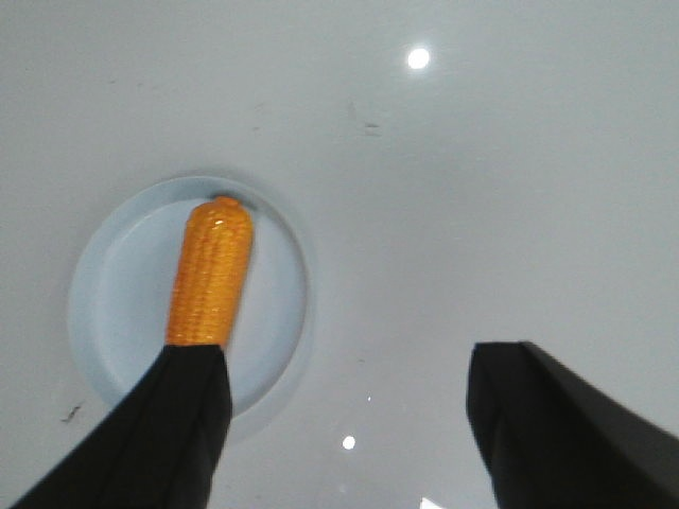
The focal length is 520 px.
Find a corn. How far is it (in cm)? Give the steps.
Pixel: (211, 271)
Edge pixels: (178, 266), (244, 281)
Span in pixels = sqrt((244 - 178)^2 + (281 - 266)^2) = 68 px
Real span: about 4.6 cm
Depth = focal length * real span / span in pixels = 520 * 4.6 / 68 = 35.2 cm
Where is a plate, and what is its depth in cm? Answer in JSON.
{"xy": [107, 308], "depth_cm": 40.0}
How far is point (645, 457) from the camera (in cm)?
7.3
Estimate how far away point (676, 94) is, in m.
0.370
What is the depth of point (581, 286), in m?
0.359
